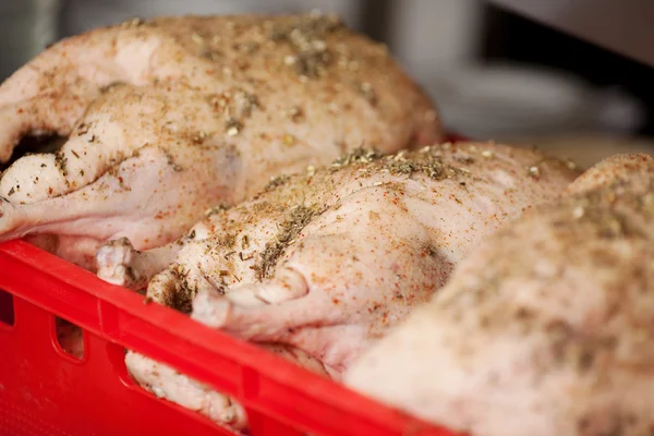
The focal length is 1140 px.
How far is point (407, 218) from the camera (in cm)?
74.0
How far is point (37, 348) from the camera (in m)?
0.78
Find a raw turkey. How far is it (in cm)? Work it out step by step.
Position in the image: (337, 247)
Edges: (128, 359), (576, 172)
Apparent size = sqrt((576 - 128)^2 + (359 - 172)^2) = 485 px
Physical size ≈ 32.0 cm
Distance = focal length * physical size / apparent size = 1140 * 32.0 / 485 = 75.2 cm
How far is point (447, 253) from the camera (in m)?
0.75
